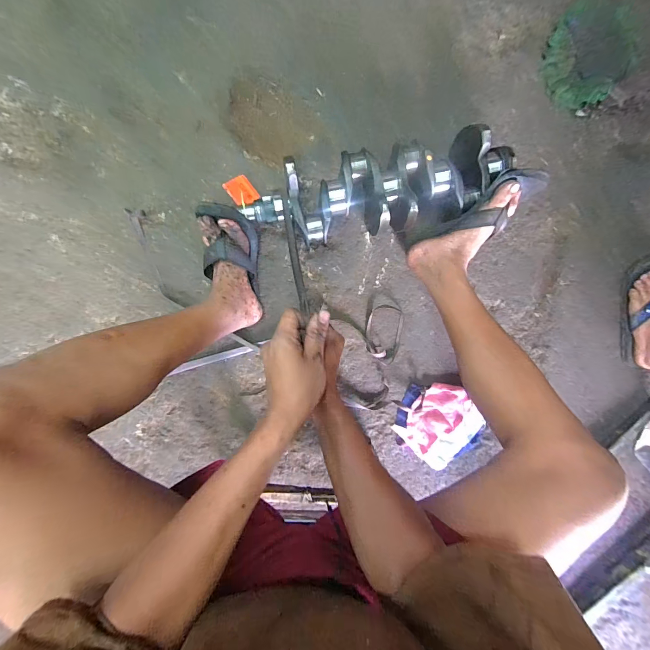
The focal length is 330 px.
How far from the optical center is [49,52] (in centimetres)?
62.3

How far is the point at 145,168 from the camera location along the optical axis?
2.156 ft

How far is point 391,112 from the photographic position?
69.8 centimetres

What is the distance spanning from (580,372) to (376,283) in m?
0.59

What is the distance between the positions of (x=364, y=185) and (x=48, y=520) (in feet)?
2.26

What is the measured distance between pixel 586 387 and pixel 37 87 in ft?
4.57

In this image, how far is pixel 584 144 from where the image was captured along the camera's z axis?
2.450ft

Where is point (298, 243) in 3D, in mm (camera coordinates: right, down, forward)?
(-57, -176, 700)

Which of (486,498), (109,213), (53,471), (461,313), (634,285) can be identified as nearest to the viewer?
(53,471)

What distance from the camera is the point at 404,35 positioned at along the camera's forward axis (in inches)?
26.15

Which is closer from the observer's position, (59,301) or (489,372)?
(489,372)

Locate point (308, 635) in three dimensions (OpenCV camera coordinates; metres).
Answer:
(-0.013, 0.240, 0.251)

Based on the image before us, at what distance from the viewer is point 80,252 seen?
66.1cm

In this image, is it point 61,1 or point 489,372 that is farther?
point 61,1

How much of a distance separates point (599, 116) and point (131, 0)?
3.292ft

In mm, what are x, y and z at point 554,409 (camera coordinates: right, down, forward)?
(319, 116, 450)

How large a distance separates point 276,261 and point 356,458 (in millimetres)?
461

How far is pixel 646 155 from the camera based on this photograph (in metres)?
0.77

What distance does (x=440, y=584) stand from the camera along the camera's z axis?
0.30 meters

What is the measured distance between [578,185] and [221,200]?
817 mm

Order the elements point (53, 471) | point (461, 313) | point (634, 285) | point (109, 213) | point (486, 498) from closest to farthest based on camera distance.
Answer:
point (53, 471)
point (486, 498)
point (461, 313)
point (109, 213)
point (634, 285)

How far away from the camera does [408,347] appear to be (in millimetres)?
766

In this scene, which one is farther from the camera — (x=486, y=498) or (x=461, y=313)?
(x=461, y=313)
